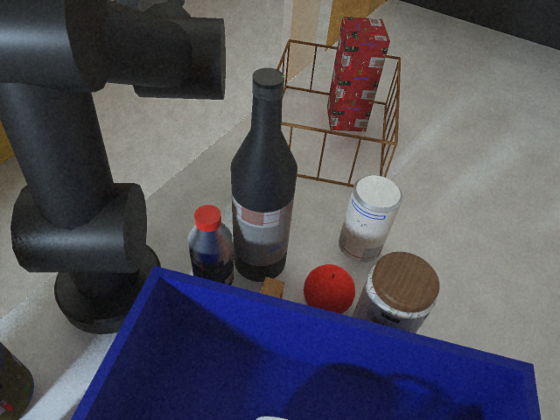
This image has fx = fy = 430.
the can at (x=369, y=218) camera distance (cm) = 55.5
measured depth of the bottle at (x=211, y=246) (cm) = 49.5
the box at (x=356, y=73) camera depth (cm) = 73.9
camera range to pixel (x=227, y=267) (cm) = 53.7
3D dist pixel (x=227, y=267) to pixel (x=240, y=248) (cm) = 3.4
camera-nearest of pixel (x=241, y=370) and pixel (x=120, y=385) = pixel (x=120, y=385)
straight-line distance the bottle at (x=211, y=246) to the box at (x=356, y=73) (cm) = 42.7
range to pixel (x=240, y=248) (cm) = 55.8
